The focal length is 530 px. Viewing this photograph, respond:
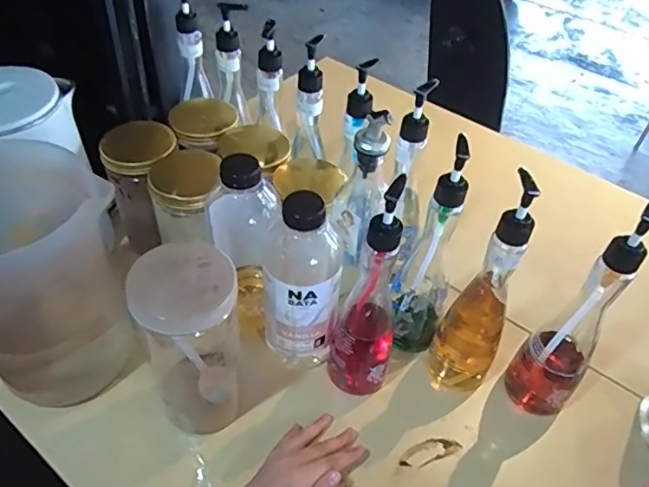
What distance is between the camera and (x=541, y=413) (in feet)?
1.991

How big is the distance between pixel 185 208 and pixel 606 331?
56.1cm

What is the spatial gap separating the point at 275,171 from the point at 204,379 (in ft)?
0.807

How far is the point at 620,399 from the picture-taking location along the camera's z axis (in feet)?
2.034

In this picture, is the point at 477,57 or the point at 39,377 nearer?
the point at 39,377

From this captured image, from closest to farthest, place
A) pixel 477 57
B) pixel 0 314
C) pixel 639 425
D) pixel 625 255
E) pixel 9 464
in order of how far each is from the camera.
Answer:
1. pixel 625 255
2. pixel 0 314
3. pixel 639 425
4. pixel 477 57
5. pixel 9 464

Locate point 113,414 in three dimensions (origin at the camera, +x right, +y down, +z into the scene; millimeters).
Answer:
(-231, 187, 576)

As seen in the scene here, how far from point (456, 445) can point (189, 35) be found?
2.047 feet

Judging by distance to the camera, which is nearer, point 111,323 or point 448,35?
point 111,323

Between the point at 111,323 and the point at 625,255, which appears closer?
the point at 625,255

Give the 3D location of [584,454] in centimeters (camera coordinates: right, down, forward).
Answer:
(28.4, 23.1, 57.4)

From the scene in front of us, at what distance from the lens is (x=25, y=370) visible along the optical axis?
55.5 centimetres

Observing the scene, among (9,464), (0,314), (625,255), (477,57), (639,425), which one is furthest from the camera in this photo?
(9,464)

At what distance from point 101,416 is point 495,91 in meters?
0.915

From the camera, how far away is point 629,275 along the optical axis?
460 mm

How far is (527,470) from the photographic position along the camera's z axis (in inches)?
21.97

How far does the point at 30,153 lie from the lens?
0.491 metres

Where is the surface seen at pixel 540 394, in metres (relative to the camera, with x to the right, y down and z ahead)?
(0.235, 0.165, 0.573)

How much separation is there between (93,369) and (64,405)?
4.5 cm

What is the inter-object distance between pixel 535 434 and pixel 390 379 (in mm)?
171

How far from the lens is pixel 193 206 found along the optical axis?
574 mm

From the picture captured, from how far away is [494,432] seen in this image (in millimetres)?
596

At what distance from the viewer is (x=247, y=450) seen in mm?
555
